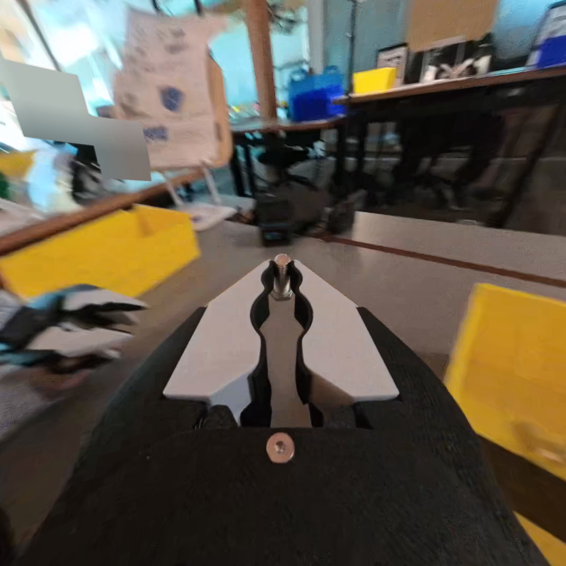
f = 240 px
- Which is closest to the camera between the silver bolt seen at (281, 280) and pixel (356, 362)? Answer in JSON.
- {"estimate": "pixel (356, 362)"}
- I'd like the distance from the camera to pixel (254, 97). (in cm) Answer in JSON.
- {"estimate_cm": 380.9}
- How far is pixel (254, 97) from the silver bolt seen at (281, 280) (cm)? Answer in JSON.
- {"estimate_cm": 474.1}
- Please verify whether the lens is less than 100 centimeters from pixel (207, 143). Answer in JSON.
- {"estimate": true}
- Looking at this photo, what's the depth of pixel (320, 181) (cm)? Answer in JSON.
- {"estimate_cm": 300.1}
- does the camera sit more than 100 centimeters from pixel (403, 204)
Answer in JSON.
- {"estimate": true}
